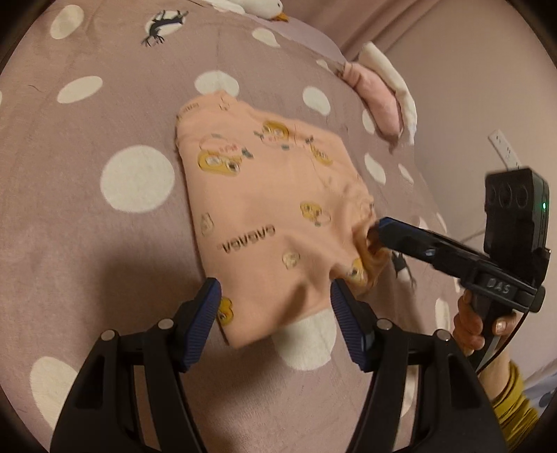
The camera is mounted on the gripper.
i need the depth for the point at column 363, row 339
A rough figure will do.
~70 mm

distance from camera to the point at column 289, row 61? A rough figure will do.
~320 mm

Need depth of the point at column 377, row 87 from the camera. A rough figure will do.
~386 mm

How far back is the point at column 314, row 307 relative to the point at column 184, row 345, as seen by the camera? A rough figure will do.
~86 mm

please estimate depth for the point at column 111, row 151
A rough figure will do.
~132 mm

Camera-to-point at column 330, row 335 range? A rough figure will do.
~164 mm

